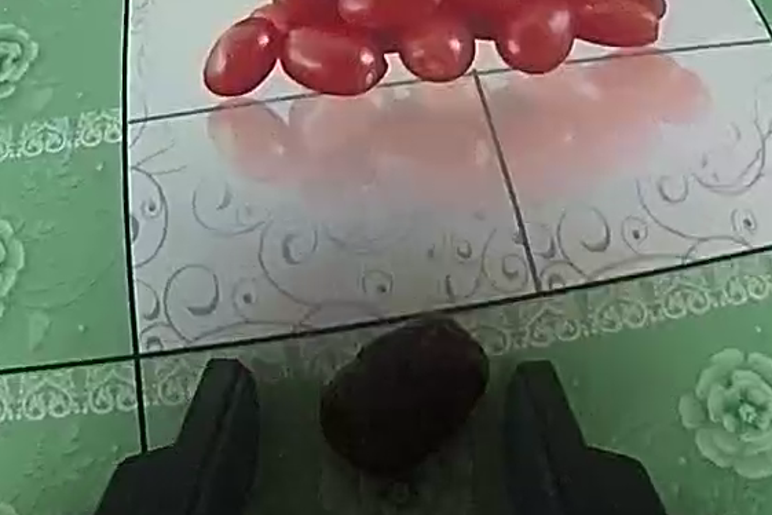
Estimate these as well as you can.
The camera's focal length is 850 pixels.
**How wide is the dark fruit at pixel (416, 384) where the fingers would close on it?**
approx. 1.8 centimeters

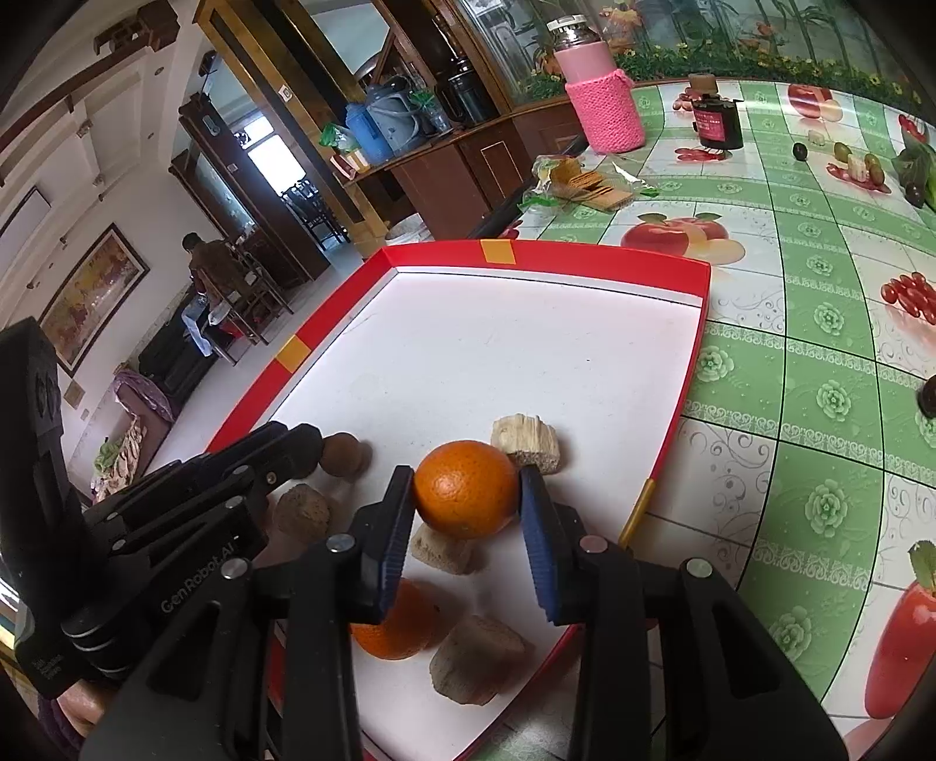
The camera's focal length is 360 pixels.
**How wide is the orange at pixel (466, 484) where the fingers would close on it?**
approx. 3.2 centimeters

